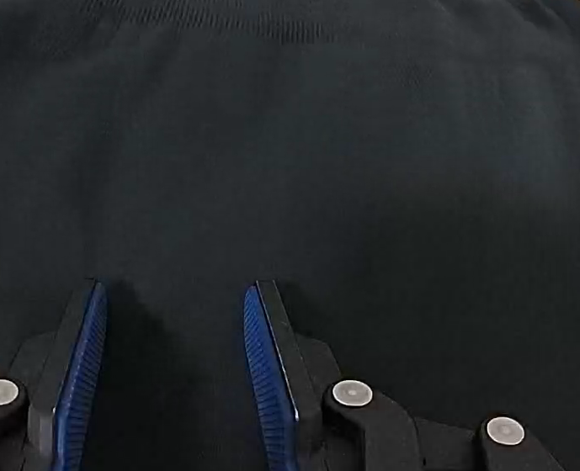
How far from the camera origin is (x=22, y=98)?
154mm

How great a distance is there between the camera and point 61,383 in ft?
0.271

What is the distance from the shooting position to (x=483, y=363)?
14.8cm

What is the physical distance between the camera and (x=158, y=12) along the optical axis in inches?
7.28

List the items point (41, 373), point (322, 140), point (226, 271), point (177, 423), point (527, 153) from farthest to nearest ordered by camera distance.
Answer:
point (527, 153)
point (322, 140)
point (226, 271)
point (177, 423)
point (41, 373)

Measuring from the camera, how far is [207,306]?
0.138m

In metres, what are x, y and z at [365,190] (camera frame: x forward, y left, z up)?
(0.160, -0.024, 0.013)

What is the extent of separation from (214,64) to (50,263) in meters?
0.091

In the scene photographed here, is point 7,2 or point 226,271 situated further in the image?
point 7,2

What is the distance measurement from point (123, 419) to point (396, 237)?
0.311 feet

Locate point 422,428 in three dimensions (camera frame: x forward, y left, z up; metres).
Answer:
(0.085, -0.024, -0.034)

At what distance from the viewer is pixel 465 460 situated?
7.9 centimetres

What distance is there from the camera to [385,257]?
15.6cm

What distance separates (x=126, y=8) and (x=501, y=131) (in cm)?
15.6

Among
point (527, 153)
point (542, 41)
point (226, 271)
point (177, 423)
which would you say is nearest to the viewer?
point (177, 423)

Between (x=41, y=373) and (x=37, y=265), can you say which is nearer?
(x=41, y=373)

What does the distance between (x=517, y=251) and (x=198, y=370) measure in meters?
0.112

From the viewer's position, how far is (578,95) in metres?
0.217

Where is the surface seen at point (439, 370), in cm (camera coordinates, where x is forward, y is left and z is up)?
(14.3, -4.4, -3.9)

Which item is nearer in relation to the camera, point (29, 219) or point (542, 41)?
point (29, 219)

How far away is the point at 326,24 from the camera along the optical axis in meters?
0.197

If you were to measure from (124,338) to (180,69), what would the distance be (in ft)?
0.321

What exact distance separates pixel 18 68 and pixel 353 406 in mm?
157
